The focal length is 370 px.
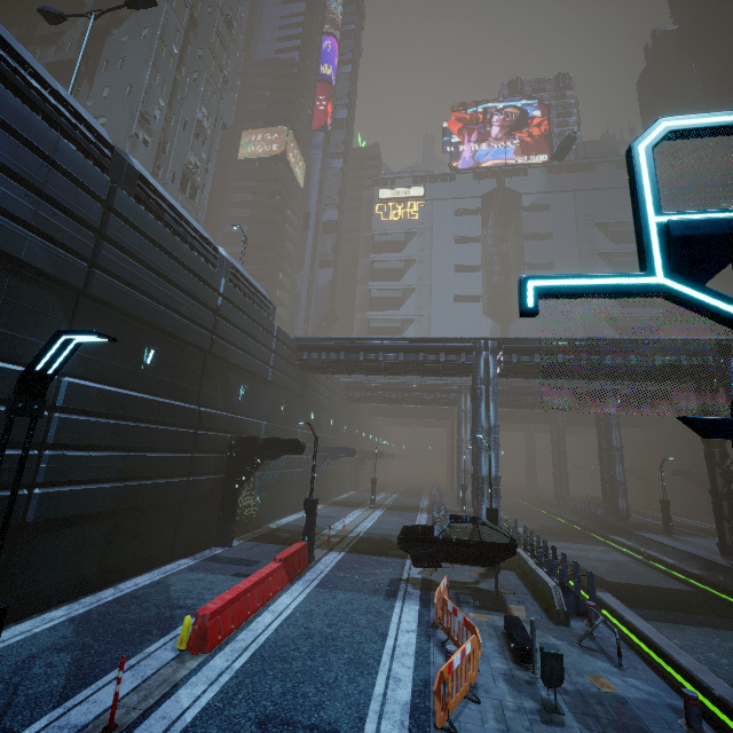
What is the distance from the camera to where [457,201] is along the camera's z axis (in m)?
71.8

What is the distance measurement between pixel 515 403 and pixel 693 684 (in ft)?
94.7

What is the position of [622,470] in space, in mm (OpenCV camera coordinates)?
(23572, 9545, 33750)

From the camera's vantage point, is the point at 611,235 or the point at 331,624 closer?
the point at 331,624

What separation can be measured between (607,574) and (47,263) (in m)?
27.5

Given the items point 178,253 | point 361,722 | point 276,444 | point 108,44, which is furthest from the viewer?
point 108,44

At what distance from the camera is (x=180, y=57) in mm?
36219

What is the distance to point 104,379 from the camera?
1105 cm

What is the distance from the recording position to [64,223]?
31.3 ft

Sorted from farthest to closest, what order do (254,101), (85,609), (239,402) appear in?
(254,101)
(239,402)
(85,609)

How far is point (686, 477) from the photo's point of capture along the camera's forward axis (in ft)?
130

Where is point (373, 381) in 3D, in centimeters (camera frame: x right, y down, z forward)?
(79, 165, 3909)

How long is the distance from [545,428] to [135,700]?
67283 millimetres

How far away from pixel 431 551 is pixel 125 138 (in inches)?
1393

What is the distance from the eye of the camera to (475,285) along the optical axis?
66.9 meters

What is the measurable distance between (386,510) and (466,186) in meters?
65.6

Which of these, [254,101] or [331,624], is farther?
[254,101]

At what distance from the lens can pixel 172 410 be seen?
13.6m

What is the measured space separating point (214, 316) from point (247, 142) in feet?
196

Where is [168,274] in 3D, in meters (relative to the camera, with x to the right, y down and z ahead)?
(-7.18, -3.35, 13.33)

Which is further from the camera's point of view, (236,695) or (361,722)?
(236,695)

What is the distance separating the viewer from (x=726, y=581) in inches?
724

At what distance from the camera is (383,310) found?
69438mm
